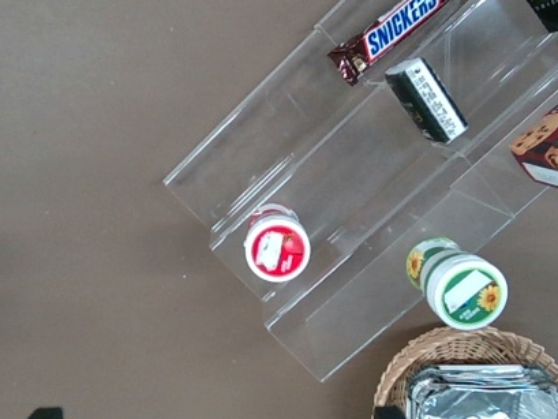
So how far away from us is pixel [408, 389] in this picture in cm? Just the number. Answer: 60.9
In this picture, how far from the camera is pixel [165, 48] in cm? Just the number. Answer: 56.5
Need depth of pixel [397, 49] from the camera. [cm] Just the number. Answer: 54.2
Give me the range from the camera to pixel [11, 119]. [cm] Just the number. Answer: 57.2
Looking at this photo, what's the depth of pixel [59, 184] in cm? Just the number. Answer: 58.9
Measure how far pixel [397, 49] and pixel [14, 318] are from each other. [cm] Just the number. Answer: 51.6
